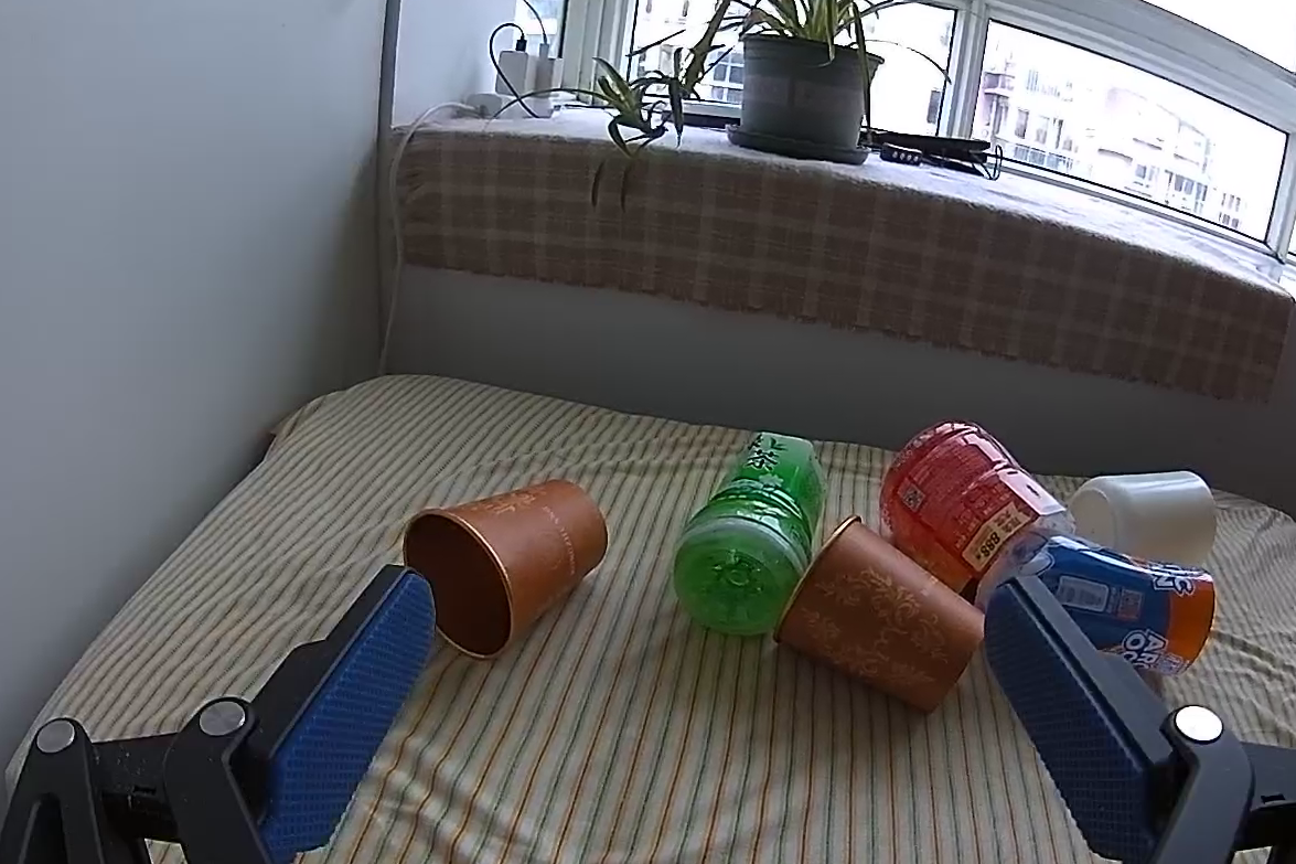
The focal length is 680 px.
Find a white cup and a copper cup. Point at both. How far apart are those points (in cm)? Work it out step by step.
White cup: pixel (1150, 516), depth ≈ 34.6 cm
Copper cup: pixel (501, 556), depth ≈ 26.2 cm
Offset in the image plane ≈ 35.6 cm
Depth offset = 34.6 - 26.2 = 8.4 cm
Distance = sqrt(offset in the image plane^2 + depth offset^2) = sqrt(35.6^2 + 8.4^2) = 36.6 cm
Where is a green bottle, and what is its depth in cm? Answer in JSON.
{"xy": [746, 546], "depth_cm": 29.9}
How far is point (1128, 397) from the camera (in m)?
0.571
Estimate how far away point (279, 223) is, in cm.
44.4
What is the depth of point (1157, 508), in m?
0.349
